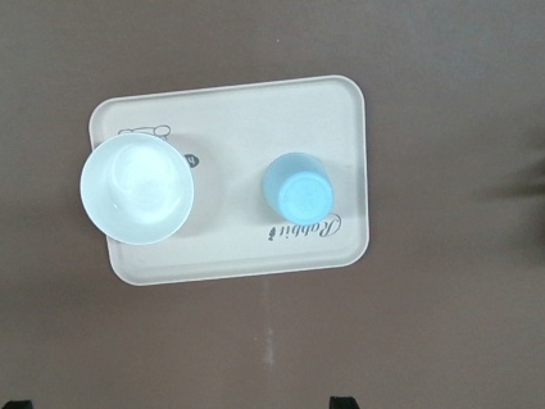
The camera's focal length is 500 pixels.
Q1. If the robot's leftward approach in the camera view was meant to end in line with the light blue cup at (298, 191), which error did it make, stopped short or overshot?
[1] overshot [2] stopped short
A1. 1

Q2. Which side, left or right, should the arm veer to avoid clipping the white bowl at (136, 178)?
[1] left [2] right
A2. 2

